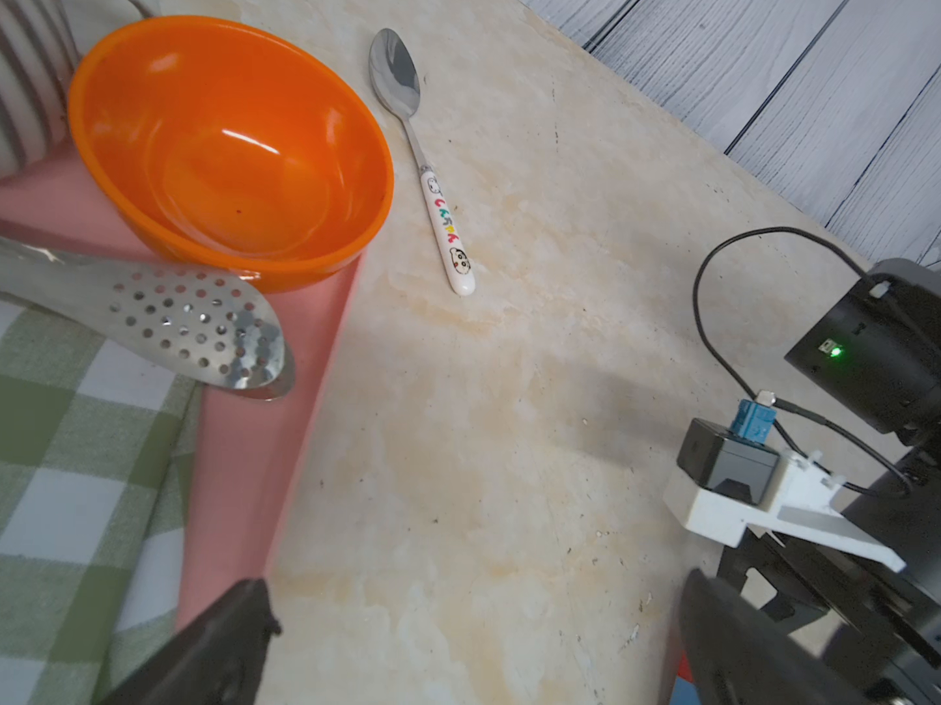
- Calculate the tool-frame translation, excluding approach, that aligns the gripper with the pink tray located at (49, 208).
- Left: 16.6 cm / up: 5.5 cm.
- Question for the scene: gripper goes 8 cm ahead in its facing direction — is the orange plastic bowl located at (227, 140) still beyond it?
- Yes.
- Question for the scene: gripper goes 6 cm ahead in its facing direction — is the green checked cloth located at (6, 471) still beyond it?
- No.
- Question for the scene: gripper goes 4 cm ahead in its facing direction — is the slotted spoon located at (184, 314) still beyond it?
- Yes.
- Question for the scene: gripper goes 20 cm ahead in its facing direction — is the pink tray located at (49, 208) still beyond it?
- No.
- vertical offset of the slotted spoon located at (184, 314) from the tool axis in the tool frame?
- Up: 3.2 cm.
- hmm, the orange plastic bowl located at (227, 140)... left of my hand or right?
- Left.
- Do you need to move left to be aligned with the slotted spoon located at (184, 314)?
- Yes.
